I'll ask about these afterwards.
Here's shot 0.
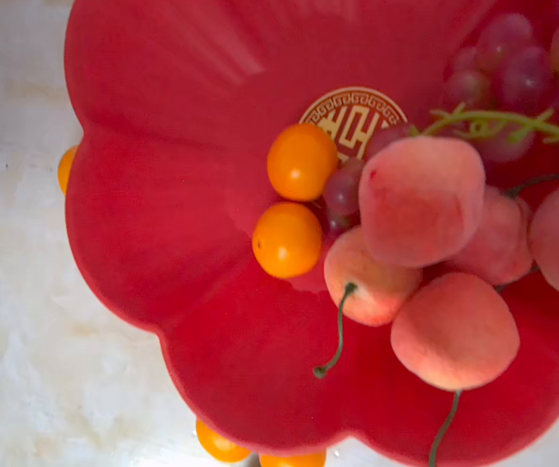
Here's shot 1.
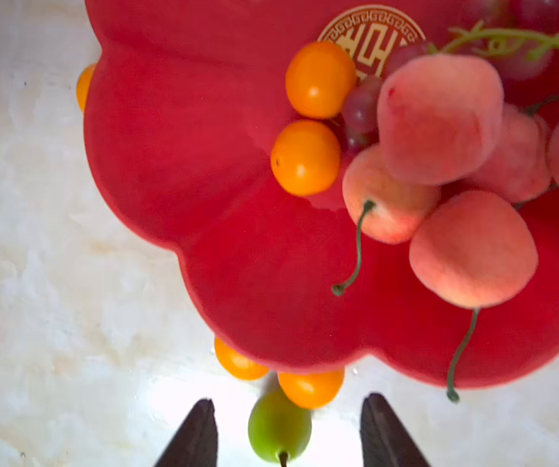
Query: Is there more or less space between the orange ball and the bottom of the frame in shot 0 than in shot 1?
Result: Less
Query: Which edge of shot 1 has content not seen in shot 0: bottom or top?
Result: Bottom
